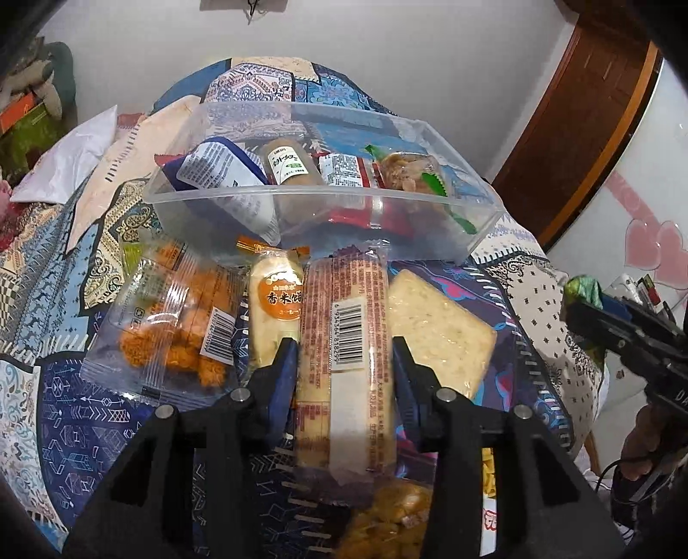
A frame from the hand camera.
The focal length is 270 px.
Comparing the spot at x=423, y=435 with the spot at x=550, y=393, the object at greater depth is the spot at x=550, y=393.
The distance from the camera to the spot at x=297, y=152 is 214 mm.
The picture puts the spot at x=310, y=330 at a depth of 116 mm.
Looking through the camera, the spot at x=468, y=261 is about 249 mm away.
For the spot at x=457, y=160 versus the spot at x=280, y=279, closer to the camera is the spot at x=280, y=279.
Straight-line distance, the spot at x=468, y=261 to the spot at x=550, y=393: 156 mm.
In the real scene, the spot at x=297, y=152 and the spot at x=457, y=160 are separated by 151 mm, point to point.
